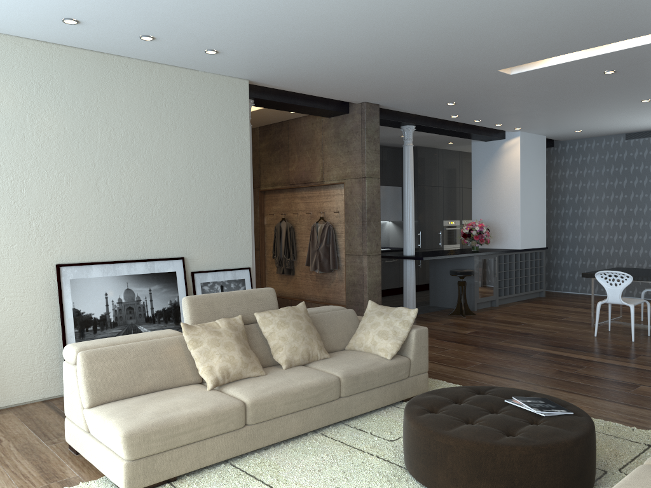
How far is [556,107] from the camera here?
7.74 m

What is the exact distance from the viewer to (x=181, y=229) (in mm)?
5547

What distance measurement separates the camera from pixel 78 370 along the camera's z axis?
135 inches

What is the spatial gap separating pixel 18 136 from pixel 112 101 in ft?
2.84

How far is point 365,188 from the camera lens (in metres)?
7.27

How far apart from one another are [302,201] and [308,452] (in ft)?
17.2

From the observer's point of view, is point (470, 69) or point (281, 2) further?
point (470, 69)

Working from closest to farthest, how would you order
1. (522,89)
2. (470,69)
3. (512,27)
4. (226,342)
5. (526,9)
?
1. (226,342)
2. (526,9)
3. (512,27)
4. (470,69)
5. (522,89)

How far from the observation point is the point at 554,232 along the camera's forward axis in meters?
11.3

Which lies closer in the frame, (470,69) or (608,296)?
(470,69)

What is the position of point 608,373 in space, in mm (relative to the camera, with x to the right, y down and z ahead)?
(2652, 1217, 5278)

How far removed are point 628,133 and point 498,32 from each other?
7.01m

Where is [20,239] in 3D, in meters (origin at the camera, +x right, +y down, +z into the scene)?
(-2.48, -0.03, 4.59)

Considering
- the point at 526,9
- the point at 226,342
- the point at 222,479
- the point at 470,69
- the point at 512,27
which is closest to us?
the point at 222,479

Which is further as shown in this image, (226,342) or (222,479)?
(226,342)

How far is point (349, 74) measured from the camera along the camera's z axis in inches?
231

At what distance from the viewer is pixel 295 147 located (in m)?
8.30

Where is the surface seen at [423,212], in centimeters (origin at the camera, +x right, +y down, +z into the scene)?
(202, -65, 1164)

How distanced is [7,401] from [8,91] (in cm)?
249

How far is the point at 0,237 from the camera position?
4.50m

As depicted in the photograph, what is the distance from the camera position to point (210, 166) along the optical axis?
5745mm

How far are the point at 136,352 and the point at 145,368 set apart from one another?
0.39 ft

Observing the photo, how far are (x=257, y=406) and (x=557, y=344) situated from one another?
4394 mm
